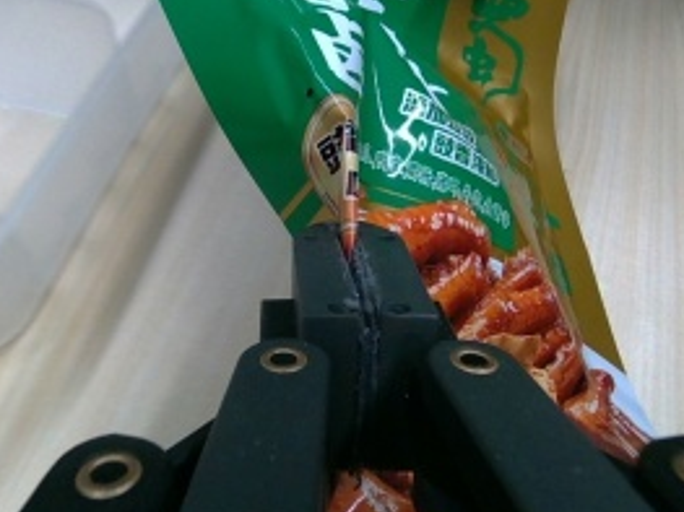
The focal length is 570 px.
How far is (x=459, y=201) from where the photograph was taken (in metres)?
0.14

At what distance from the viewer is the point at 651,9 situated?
30.2 cm

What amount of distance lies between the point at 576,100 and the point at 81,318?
0.23 meters

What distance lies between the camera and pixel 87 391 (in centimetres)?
17.6

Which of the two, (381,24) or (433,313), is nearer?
(433,313)

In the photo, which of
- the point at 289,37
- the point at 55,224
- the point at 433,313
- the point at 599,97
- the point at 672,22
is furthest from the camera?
the point at 672,22

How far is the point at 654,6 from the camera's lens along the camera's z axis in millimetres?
303

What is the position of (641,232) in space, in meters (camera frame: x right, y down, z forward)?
(0.113, -0.009, 0.225)

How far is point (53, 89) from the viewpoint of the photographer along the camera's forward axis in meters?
0.22

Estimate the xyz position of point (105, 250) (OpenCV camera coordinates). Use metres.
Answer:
(-0.087, -0.002, 0.202)

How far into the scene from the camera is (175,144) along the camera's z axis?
0.756 ft

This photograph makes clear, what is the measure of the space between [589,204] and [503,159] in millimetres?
85

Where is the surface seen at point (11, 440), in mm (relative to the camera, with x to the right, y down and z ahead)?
(-101, 57, 166)

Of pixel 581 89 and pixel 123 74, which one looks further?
pixel 581 89

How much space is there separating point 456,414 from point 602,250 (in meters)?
0.18

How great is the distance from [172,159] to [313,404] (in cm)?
18.4

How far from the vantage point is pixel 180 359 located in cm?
18.4

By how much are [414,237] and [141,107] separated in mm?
149

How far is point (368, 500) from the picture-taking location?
8.5cm

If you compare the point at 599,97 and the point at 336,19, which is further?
the point at 599,97

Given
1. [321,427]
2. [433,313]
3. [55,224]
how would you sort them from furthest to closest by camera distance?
[55,224] > [433,313] > [321,427]

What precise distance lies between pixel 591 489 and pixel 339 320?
3.6 centimetres

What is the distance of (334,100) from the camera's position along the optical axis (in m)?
0.12
